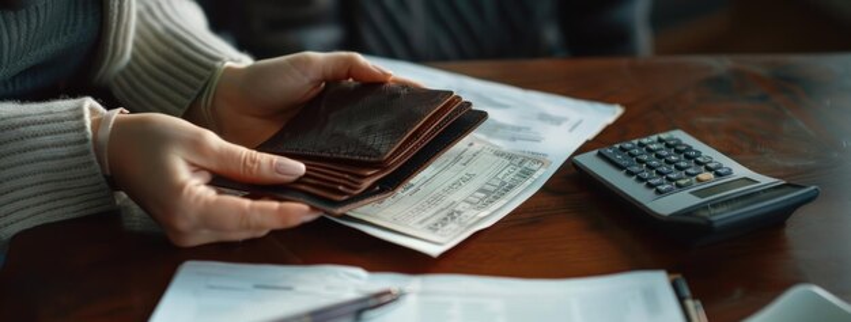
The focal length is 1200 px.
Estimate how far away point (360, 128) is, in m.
0.769
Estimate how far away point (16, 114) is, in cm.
77.2
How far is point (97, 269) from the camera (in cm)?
71.7
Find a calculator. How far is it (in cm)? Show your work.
Pixel: (692, 186)
Edge pixels: (572, 159), (812, 200)
Size in the image = √((812 - 572)² + (200 - 159)²) = 243 px
Physical size ≈ 15.0 cm
Distance = focal length × physical size / size in the image = 1200 × 15.0 / 243 = 74.1 cm
